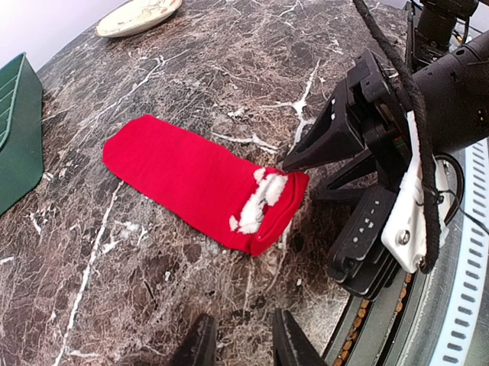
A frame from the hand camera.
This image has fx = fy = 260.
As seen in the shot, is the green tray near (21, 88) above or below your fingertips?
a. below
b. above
b
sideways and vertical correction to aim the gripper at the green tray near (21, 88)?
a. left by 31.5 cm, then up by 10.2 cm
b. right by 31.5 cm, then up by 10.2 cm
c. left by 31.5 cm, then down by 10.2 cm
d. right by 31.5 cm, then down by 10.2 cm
a
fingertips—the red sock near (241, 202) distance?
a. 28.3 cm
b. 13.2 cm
b
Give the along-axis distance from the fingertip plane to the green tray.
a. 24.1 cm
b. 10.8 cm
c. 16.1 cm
a
